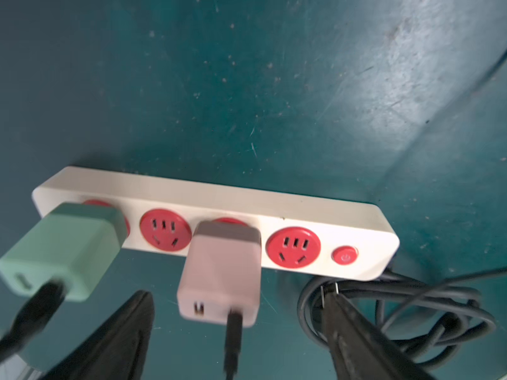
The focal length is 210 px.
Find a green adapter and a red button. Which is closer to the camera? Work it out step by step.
Green adapter: at (60, 253), depth ≈ 10.5 cm
Red button: at (345, 255), depth ≈ 14.4 cm
Comparison: 10.5 < 14.4
Closer: green adapter
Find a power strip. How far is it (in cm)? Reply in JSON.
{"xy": [234, 204], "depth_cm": 14.3}
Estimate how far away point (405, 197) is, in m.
0.153
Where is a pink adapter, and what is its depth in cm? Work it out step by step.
Position in the image: (221, 272)
Endpoints: (183, 269), (260, 277)
Span in the image = √((260 − 183)² + (277 − 269)²) = 77 px
True span ≈ 4.2 cm
Distance = focal length × true span ÷ span in the image = 210 × 4.2 ÷ 77 = 11.5 cm
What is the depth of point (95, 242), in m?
0.116
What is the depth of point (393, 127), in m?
0.130
